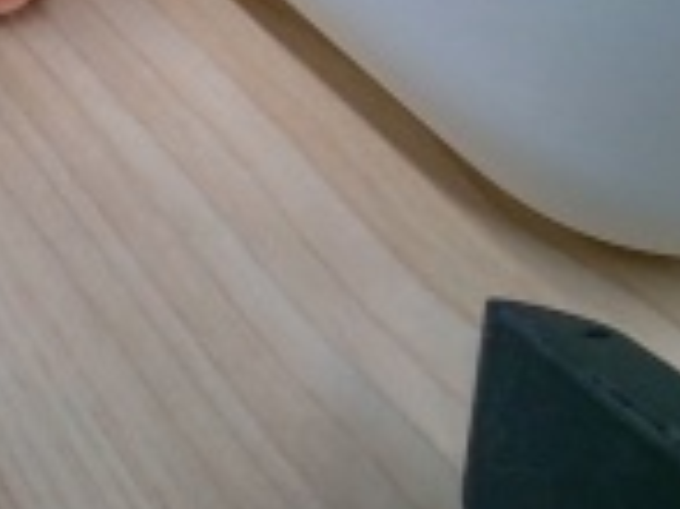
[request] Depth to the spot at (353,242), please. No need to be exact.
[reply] 0.13 metres.
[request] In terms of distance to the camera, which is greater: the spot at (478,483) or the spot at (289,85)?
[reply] The spot at (289,85).
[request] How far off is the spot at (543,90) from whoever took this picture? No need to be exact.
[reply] 0.11 metres.
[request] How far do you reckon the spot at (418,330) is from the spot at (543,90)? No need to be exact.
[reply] 0.03 metres.
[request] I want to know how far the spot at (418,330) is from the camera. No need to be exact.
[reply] 0.12 metres.
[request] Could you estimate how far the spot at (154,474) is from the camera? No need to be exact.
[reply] 0.11 metres.
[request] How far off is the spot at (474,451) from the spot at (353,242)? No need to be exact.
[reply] 0.03 metres.
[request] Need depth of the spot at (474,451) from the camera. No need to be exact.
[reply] 0.11 metres.
